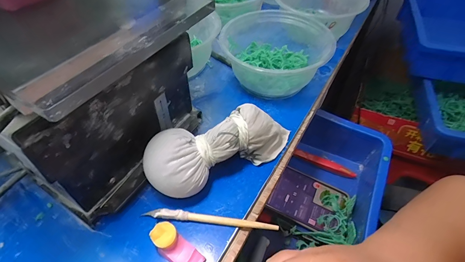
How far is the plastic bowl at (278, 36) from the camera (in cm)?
35.9
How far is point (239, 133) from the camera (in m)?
0.246
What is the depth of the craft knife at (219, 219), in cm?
24.5
